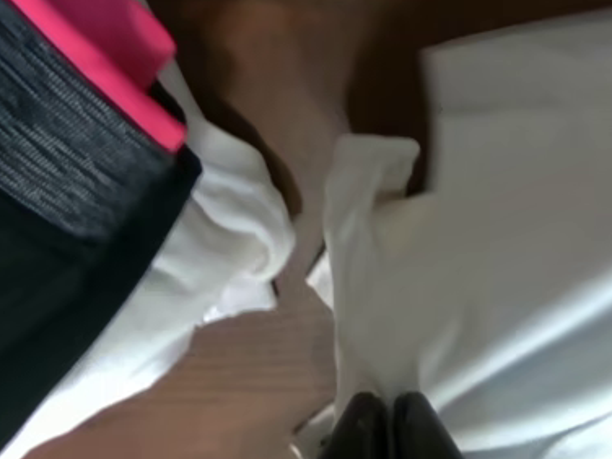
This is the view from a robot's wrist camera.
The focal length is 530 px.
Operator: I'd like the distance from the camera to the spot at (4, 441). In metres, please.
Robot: 0.214 m.
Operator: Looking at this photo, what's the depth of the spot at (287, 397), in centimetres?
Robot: Depth: 28.9 cm.
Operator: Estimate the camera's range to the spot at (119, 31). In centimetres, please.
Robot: It's about 15.5 cm away.
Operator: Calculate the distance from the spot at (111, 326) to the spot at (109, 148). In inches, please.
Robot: I'd say 3.4 in.
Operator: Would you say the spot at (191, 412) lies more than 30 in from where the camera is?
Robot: No.
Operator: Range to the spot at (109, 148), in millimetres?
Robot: I'd say 151 mm.
